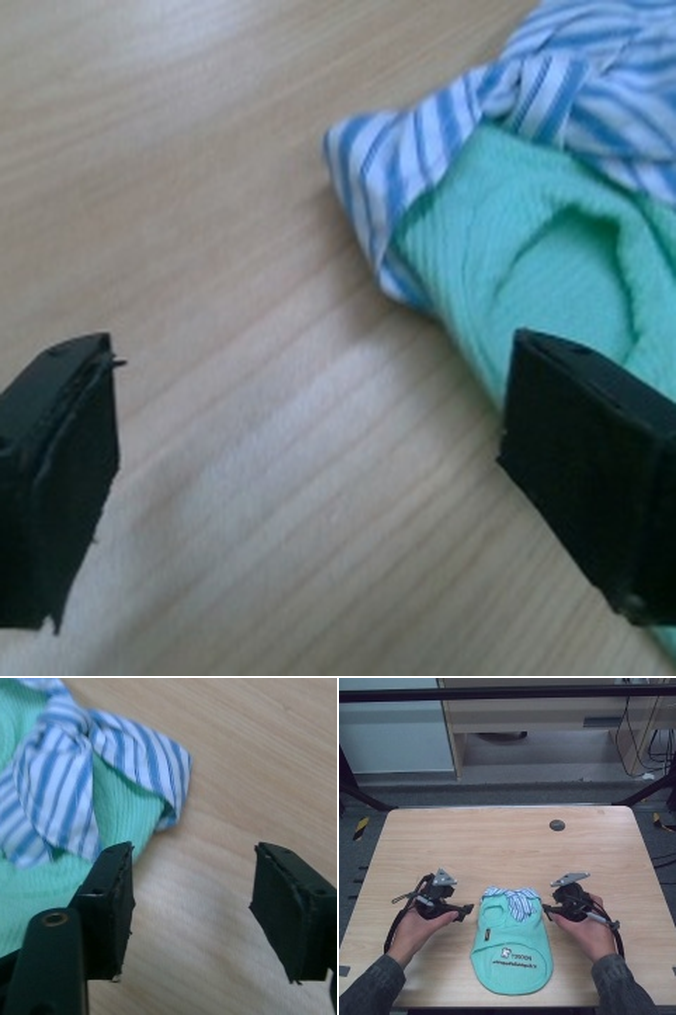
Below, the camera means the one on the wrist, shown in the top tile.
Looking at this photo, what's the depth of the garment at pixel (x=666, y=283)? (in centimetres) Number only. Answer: 17.0
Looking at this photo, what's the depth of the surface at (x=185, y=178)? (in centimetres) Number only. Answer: 17.1
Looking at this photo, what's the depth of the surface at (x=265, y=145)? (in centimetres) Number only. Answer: 18.0
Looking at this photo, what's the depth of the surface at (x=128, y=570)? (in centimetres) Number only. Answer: 12.8
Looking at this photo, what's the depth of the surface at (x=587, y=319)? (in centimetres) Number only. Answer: 16.5
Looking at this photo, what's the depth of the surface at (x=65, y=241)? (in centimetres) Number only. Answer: 15.8
